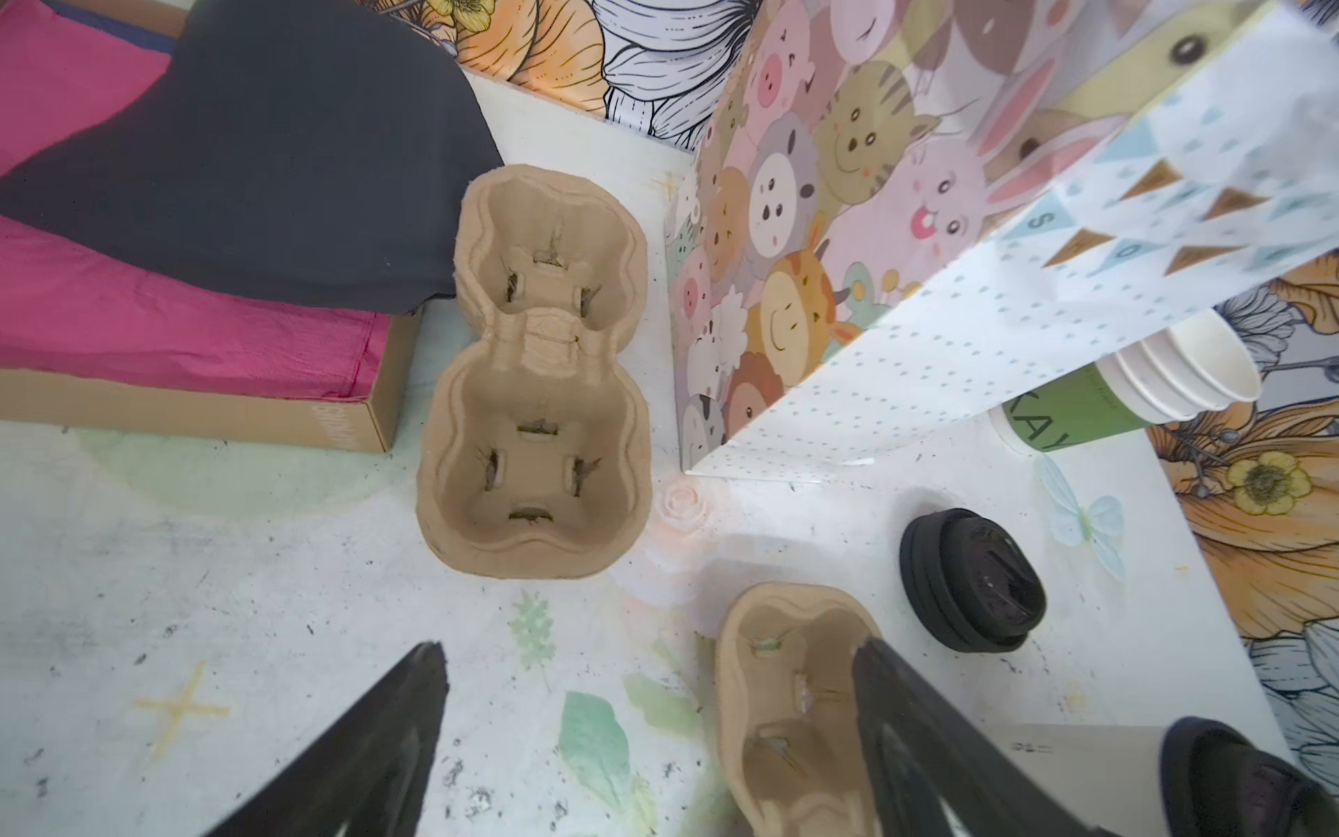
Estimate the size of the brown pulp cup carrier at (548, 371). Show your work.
True span ≈ 21.4 cm
Endpoints: (522, 577), (573, 177)
Apparent span = √((573 − 522)² + (577 − 177)²) = 403 px
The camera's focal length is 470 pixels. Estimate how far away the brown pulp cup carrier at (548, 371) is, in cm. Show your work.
Depth = focal length × true span ÷ apparent span = 470 × 21.4 ÷ 403 = 25.0 cm
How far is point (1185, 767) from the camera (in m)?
0.21
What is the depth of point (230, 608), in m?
0.21
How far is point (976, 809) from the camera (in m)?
0.07
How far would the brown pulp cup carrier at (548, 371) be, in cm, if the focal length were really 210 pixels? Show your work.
Depth = focal length × true span ÷ apparent span = 210 × 21.4 ÷ 403 = 11.2 cm
